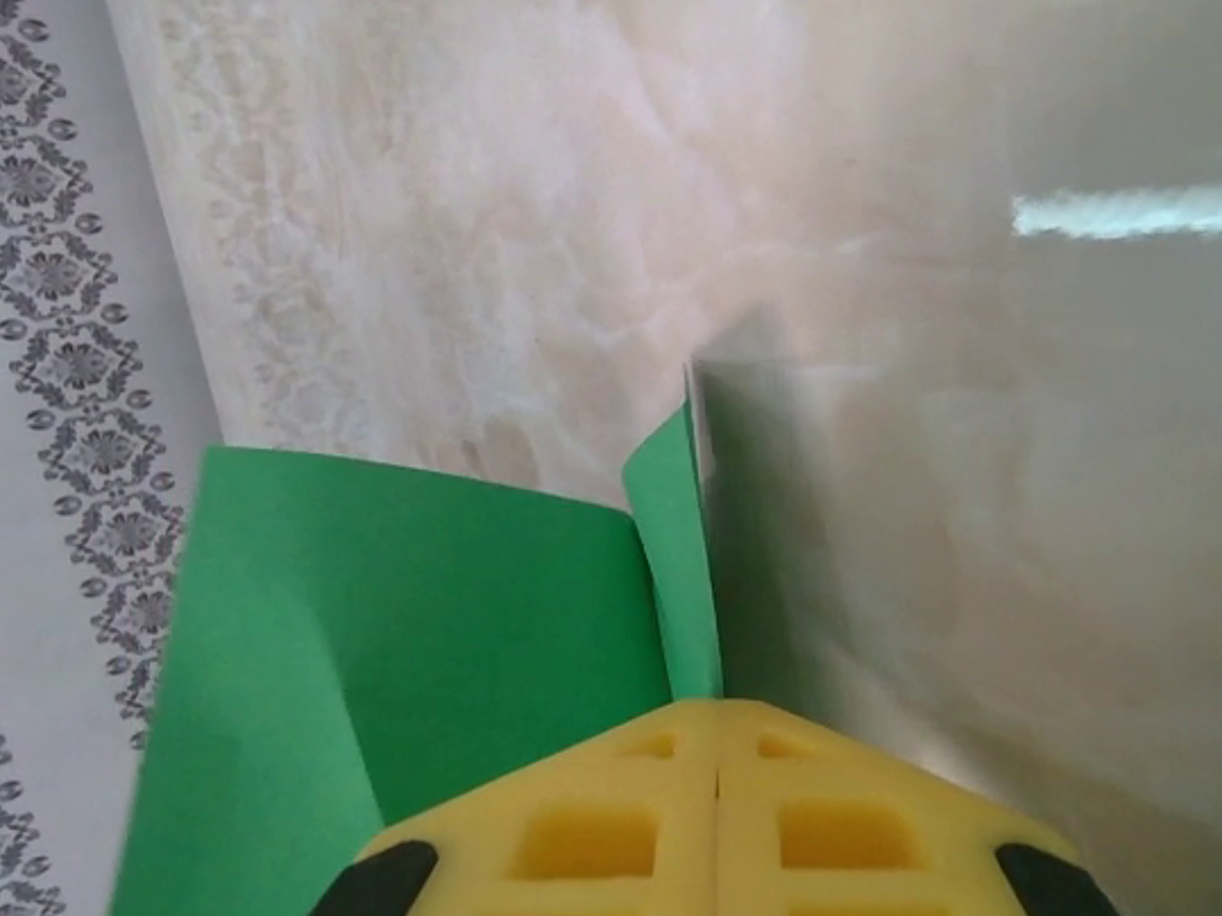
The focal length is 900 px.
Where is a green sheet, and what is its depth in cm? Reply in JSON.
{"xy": [395, 635], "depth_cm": 10.1}
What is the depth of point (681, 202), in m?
0.108
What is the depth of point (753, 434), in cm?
10.7
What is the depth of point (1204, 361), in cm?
6.2
